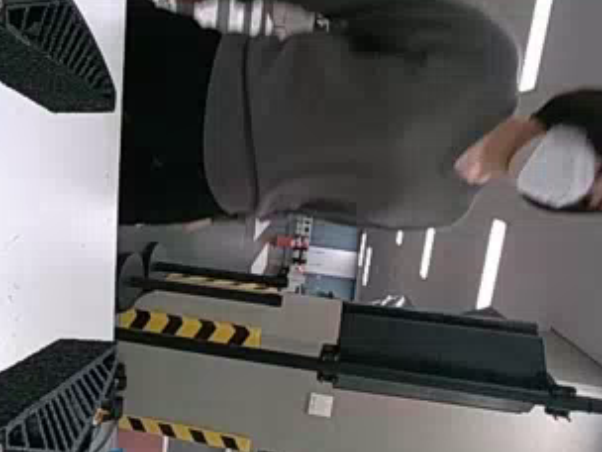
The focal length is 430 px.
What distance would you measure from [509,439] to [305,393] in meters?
1.087

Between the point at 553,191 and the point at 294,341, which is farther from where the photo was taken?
the point at 294,341

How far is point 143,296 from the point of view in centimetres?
252.6

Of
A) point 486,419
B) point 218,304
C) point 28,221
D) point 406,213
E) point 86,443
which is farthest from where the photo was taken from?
point 218,304

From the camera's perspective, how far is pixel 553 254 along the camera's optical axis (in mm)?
3124

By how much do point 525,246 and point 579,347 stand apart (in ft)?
3.357

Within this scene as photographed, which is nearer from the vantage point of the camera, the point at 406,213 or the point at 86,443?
the point at 406,213

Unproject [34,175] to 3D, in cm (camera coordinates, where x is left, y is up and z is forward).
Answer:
(28.0, 5.3, 43.4)

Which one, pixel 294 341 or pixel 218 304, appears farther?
pixel 218 304

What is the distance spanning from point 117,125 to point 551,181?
27.37 inches

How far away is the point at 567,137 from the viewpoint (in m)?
0.713

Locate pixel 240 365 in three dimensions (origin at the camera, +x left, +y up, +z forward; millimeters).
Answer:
(336, -770, 2353)

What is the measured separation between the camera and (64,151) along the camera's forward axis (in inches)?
18.84

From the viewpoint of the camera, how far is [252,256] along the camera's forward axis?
22.815ft

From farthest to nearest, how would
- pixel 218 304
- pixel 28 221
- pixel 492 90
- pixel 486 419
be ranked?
pixel 218 304 > pixel 486 419 > pixel 492 90 > pixel 28 221

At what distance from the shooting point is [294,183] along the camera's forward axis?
2.527 feet

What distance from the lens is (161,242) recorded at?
287.6cm

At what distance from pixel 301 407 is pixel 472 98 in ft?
6.730

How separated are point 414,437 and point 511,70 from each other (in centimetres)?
214.5

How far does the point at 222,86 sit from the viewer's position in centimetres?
73.9

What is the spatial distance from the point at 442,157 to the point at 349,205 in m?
0.180

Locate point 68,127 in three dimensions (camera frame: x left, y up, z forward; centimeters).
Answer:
(27.1, 11.4, 48.2)

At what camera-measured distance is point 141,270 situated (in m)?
2.473
